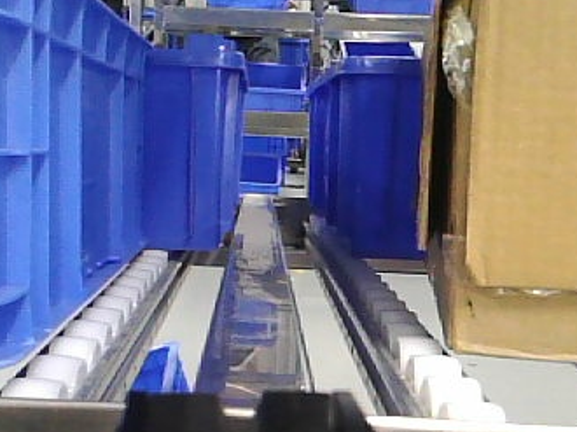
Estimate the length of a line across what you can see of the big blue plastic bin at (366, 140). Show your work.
Actual size ≈ 17.0 cm
Edge pixels: (366, 58), (366, 256)
Size in pixels = 256 - 58 = 198 px
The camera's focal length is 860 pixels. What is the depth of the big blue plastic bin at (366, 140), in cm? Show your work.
Depth = focal length * actual size / size in pixels = 860 * 17.0 / 198 = 73.8 cm
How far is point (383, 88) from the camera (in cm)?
72.4
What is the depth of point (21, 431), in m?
0.238
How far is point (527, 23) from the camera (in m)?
0.401
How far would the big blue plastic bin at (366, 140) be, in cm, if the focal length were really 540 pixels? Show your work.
Depth = focal length * actual size / size in pixels = 540 * 17.0 / 198 = 46.4 cm
